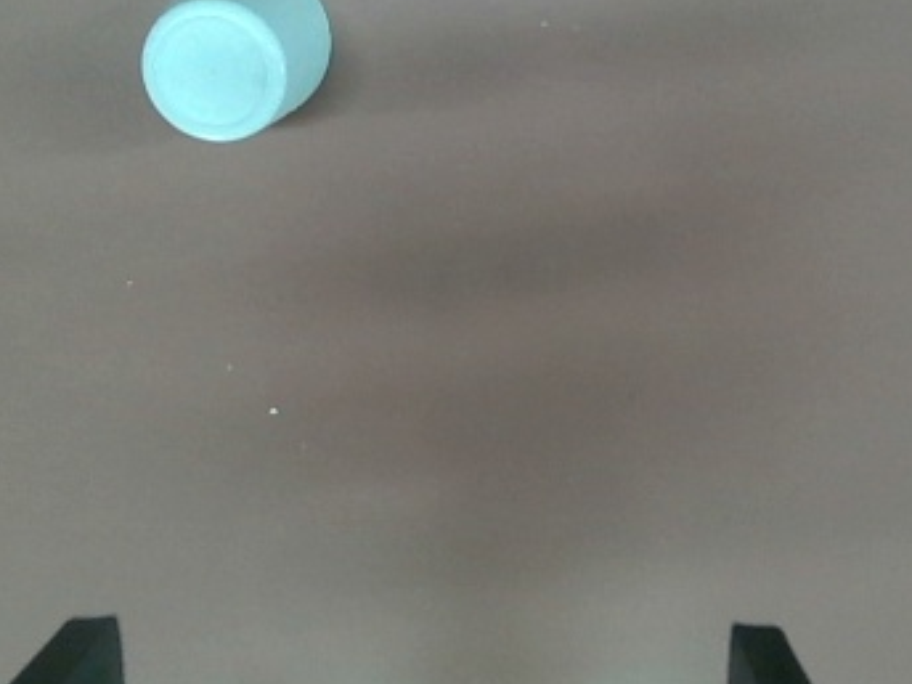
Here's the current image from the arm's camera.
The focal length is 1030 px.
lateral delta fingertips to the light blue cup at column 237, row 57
9.1 cm left
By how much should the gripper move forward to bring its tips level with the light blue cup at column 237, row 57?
approx. 24.9 cm
